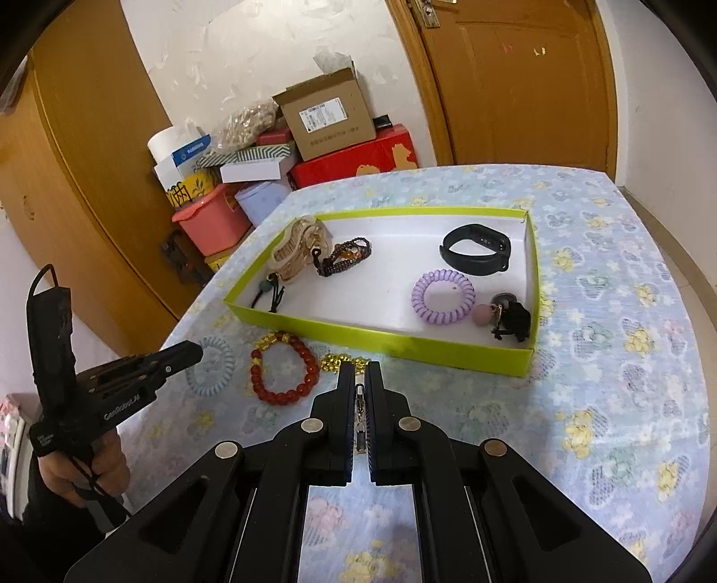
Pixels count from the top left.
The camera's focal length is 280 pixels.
Okay, the point at [380, 467] versus the point at [285, 236]: which one's closer to the camera? the point at [380, 467]
Along the viewing direction, how far away is the point at [174, 263]? Roughly is fine. 794 mm
Tell me if the point at [265, 233] is nearer to the camera than 300 mm. Reply YES or NO. NO
Guess how far the point at [545, 434] is from the lens. Roughly is fine. 119 mm
Please tell me the depth of the point at [550, 457] as seen from the camera. Roughly is fine. 108 mm
